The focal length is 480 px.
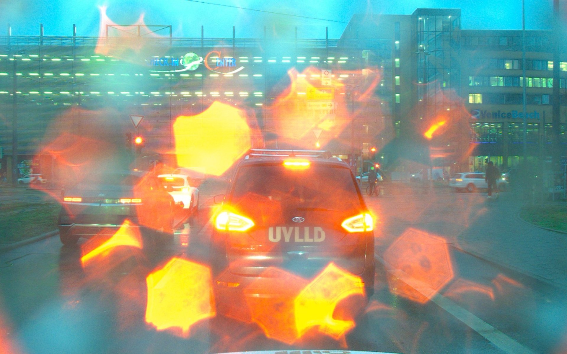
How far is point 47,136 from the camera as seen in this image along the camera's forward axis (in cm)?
7967

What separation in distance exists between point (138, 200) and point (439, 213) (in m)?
10.2

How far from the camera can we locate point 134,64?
25.1m

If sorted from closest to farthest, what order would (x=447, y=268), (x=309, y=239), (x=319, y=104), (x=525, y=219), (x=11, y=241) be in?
(x=309, y=239) → (x=447, y=268) → (x=11, y=241) → (x=525, y=219) → (x=319, y=104)

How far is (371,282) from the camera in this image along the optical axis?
4.77 metres

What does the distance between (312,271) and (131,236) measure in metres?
6.18

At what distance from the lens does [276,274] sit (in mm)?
4642

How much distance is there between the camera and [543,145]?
56.6ft

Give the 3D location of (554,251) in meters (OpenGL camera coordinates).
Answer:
(4.82, -1.34, -8.63)

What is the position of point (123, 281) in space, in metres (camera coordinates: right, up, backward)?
(-3.30, -2.06, -9.57)

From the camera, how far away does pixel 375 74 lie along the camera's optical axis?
26691mm

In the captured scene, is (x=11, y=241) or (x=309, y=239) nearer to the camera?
(x=309, y=239)

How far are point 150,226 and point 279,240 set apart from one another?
6051 millimetres

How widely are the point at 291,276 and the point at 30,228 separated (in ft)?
32.7

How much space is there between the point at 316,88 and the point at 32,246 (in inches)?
765

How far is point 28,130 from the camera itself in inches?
3123

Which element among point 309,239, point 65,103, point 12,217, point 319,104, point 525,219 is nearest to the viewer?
point 309,239

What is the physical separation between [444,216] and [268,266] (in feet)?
38.3

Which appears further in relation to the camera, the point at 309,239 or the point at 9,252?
the point at 9,252

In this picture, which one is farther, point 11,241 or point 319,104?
point 319,104

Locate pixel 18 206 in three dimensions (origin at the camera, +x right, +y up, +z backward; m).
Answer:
(-11.58, -1.31, -20.44)

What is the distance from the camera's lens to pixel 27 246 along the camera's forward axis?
10039 millimetres

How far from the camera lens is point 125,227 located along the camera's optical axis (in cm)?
970
